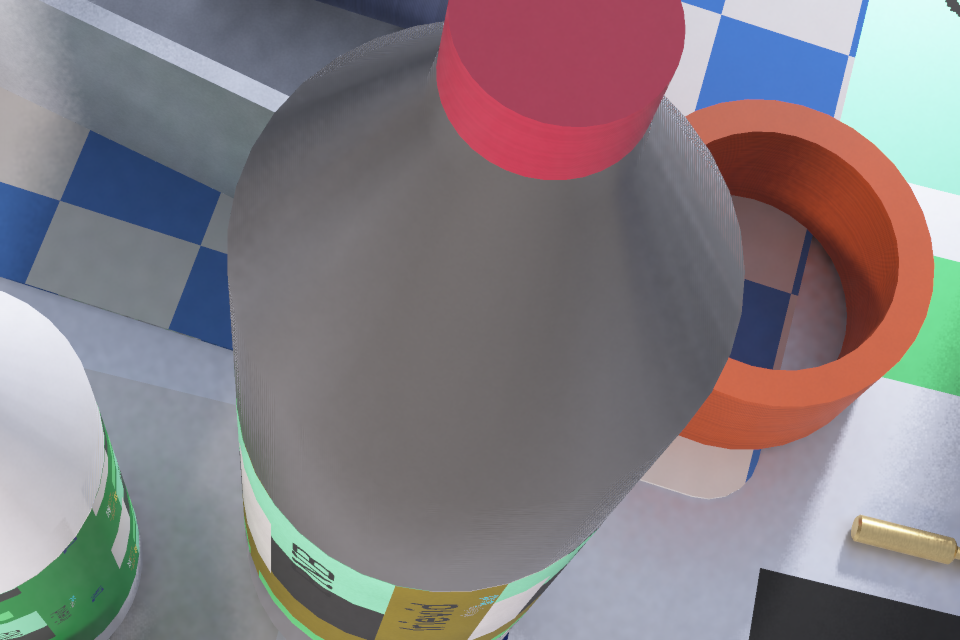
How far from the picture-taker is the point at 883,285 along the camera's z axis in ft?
1.663

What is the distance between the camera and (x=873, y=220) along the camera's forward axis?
1.674ft

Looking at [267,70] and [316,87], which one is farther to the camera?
[267,70]

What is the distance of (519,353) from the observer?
24.4cm

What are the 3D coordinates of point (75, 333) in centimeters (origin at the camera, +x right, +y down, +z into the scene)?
(-12.4, 0.4, 50.9)

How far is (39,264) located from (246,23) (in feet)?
0.344

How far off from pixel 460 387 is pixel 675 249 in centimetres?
3.8

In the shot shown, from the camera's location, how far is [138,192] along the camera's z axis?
0.526 meters

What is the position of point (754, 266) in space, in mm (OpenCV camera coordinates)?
(89, -17, 542)

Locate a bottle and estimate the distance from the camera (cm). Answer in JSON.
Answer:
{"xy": [469, 311], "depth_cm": 23.9}

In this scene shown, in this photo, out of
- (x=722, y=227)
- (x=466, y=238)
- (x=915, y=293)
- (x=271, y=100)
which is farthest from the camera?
(x=915, y=293)

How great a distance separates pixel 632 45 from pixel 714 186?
0.229ft

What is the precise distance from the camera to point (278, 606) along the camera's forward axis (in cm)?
44.7

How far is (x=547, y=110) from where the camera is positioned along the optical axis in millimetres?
203

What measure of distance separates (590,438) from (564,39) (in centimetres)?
7.6

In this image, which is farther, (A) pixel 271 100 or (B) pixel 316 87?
(A) pixel 271 100

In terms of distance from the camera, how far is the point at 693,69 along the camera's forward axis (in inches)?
22.21

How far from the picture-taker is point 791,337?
1.762 feet
